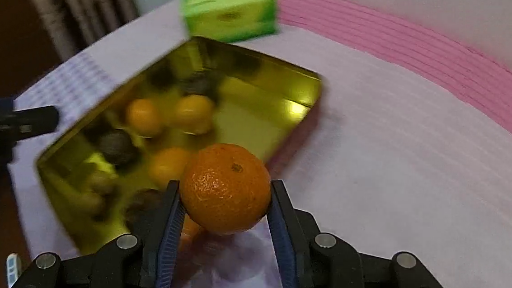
toward the tray at (268, 98), the camera-relative depth direction for the orange at (226, 182): farther
The vertical direction in the picture that takes the orange at (226, 182) to the tray at (268, 98) is up.
